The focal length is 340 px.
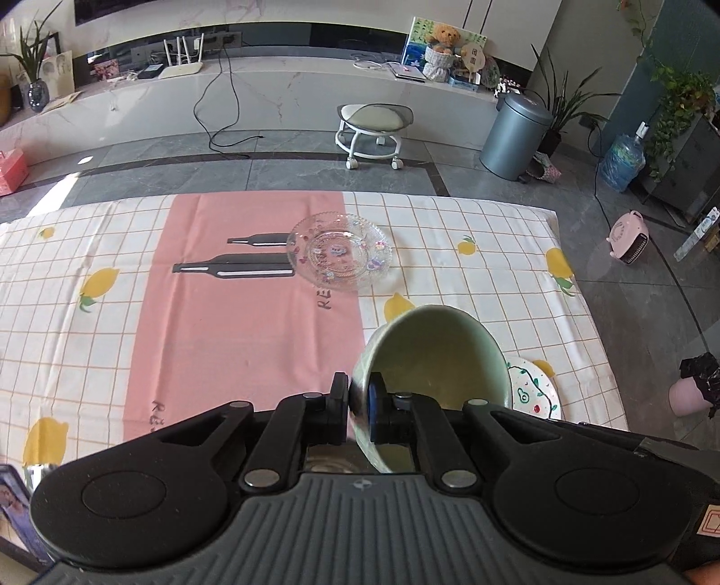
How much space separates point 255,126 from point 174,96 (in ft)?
1.34

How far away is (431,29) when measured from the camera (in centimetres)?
113.9

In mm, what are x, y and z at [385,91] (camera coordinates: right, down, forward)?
(106, -888, 1226)

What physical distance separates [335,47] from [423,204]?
124.9 cm

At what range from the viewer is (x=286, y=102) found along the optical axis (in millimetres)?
1221

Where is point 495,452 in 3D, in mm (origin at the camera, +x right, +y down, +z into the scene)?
(32, 36, 70)

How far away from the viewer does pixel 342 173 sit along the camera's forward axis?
1.21 metres

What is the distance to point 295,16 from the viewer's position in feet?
3.51

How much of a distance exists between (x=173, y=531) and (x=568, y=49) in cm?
213.9

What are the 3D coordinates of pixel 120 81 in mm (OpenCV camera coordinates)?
(-1121, -1024, 1002)

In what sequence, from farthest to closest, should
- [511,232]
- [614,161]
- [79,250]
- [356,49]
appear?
[614,161], [356,49], [511,232], [79,250]

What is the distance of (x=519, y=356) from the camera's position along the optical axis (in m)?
0.42

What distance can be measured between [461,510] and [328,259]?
420 millimetres

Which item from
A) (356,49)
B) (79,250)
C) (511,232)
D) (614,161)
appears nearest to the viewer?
(79,250)

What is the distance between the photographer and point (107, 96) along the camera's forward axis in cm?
96.4

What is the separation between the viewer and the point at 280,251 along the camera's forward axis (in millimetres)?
450

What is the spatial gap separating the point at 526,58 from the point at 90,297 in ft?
6.52

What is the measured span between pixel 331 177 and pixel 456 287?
0.88m

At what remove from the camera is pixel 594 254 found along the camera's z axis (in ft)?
4.07

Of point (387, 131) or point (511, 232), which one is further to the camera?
point (387, 131)

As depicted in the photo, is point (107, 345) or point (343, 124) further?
point (343, 124)

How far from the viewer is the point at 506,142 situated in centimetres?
127.8

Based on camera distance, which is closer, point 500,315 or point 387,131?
point 500,315
